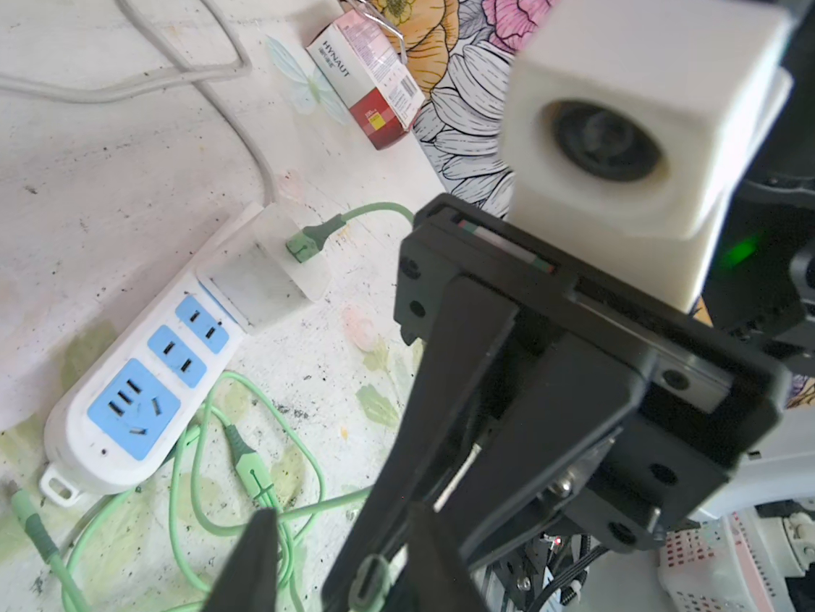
Is the power strip at (115, 424) to the gripper's left or to its right?
[A] right
[B] left
Answer: [B]
Forward gap along the approach axis between gripper tips and the power strip at (115, 424)?
[A] 15 centimeters
[B] 11 centimeters
Answer: [B]
